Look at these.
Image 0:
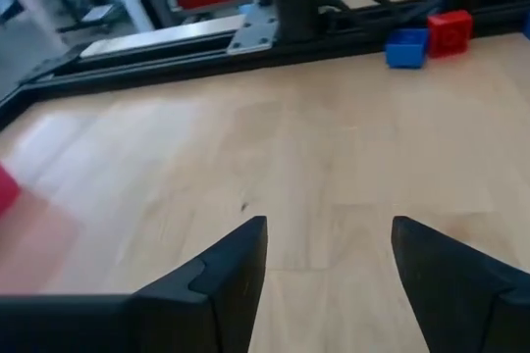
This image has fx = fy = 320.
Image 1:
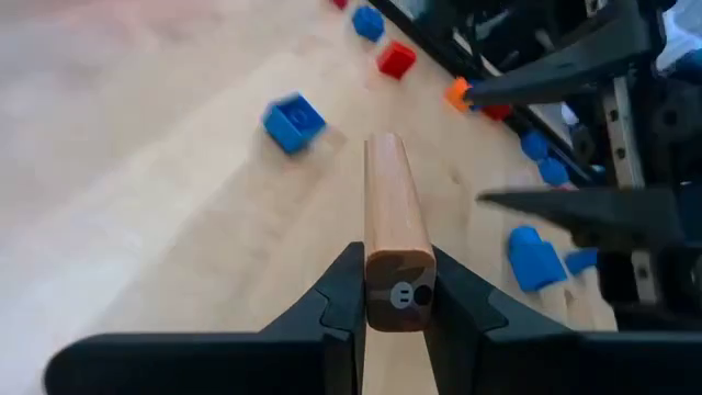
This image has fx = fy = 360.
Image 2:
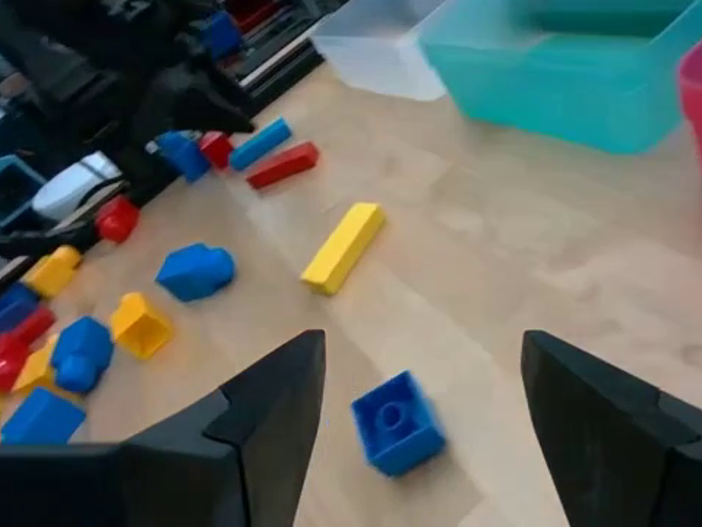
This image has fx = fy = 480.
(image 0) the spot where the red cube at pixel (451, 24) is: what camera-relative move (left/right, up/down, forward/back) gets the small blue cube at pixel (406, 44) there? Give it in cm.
3.7 cm right / 1.6 cm up / 0.5 cm back
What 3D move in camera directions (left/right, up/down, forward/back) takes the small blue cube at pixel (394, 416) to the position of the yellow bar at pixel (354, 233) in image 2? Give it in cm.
2.3 cm left / 8.9 cm up / 11.1 cm forward
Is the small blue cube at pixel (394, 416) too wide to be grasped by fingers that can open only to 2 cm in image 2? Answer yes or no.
yes
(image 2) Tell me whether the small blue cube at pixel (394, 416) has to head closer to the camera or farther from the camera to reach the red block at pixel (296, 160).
farther
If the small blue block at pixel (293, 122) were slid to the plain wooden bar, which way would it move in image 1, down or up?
down
